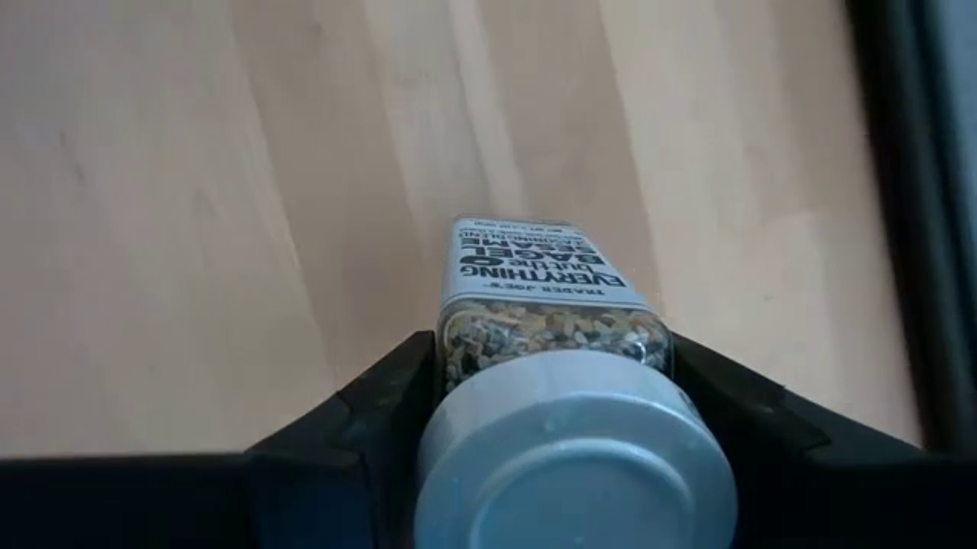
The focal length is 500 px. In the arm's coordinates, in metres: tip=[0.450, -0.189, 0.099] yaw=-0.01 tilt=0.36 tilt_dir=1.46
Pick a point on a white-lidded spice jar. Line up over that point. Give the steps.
White-lidded spice jar: at (574, 459)
Spot straight below the gripper: (536, 361)
Offset right in the image ≈ -0.001 m
Offset up in the image ≈ -0.005 m
Image right, in the arm's axes = (cos(yaw), sin(yaw)) = (cos(-0.01), sin(-0.01)) = (1.000, -0.010)
Image up, in the arm's axes = (-sin(yaw), cos(yaw)) = (0.010, 1.000)
Move = offset right * image right + offset up * image up = -0.001 * (1.000, -0.010) + (-0.005) * (0.010, 1.000) = (-0.001, -0.005) m
Goal = tip + move = (0.450, -0.189) + (-0.001, -0.005) = (0.449, -0.194) m
Distance to move = sqrt((-0.001)^2 + (-0.005)^2) = 0.005 m
Lined up before the move (within 0.02 m)? 0.005 < 0.02, so yes
